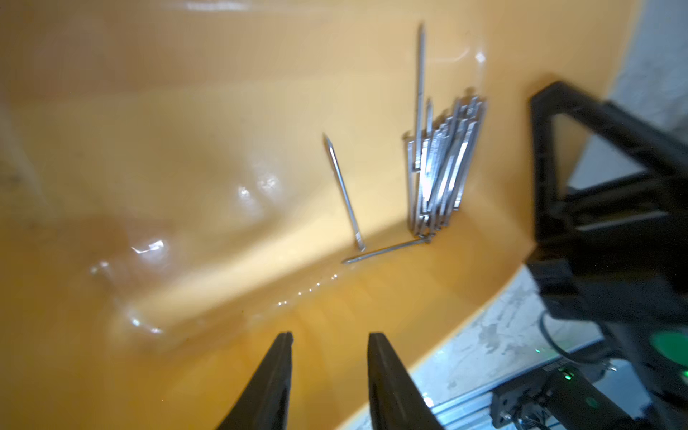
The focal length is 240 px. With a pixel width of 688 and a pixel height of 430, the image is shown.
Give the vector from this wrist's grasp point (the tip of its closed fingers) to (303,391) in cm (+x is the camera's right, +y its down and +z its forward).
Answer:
(-1.5, 2.9, 1.6)

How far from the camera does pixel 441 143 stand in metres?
0.164

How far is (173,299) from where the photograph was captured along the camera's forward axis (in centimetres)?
13.4

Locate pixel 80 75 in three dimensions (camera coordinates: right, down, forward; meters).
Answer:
(-0.096, -0.047, 0.091)

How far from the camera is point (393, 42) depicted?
13.1 cm

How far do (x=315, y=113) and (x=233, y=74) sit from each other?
0.042m

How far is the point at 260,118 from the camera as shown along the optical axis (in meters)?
0.120

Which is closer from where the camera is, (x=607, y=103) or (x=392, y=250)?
(x=607, y=103)

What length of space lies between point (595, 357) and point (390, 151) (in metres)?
0.435

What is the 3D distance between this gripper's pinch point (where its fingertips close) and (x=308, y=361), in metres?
0.038

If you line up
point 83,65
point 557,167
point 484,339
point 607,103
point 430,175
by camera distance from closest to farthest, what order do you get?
point 83,65 → point 607,103 → point 557,167 → point 430,175 → point 484,339

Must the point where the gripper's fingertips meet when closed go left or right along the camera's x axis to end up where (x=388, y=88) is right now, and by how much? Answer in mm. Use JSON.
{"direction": "right", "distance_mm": 31}

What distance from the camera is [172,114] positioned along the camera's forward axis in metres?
0.106

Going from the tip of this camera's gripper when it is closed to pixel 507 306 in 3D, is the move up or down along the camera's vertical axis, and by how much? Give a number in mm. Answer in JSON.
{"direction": "down", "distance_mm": 47}

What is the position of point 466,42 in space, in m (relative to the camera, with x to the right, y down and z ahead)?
(0.080, -0.094, 0.146)

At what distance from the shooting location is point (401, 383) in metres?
0.068

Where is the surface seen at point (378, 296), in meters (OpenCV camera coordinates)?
(0.027, 0.050, 0.148)

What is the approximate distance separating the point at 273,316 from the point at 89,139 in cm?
11.8

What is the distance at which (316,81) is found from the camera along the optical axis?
123mm

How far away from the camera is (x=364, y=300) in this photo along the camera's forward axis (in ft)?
0.481

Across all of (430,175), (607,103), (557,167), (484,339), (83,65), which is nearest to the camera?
(83,65)

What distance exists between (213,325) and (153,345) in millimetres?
29

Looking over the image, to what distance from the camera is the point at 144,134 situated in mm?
104

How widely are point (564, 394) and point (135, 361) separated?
0.489 metres

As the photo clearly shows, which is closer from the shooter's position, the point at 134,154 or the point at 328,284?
the point at 134,154

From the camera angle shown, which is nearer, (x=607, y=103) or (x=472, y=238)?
(x=607, y=103)

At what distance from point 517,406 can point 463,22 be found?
427 millimetres
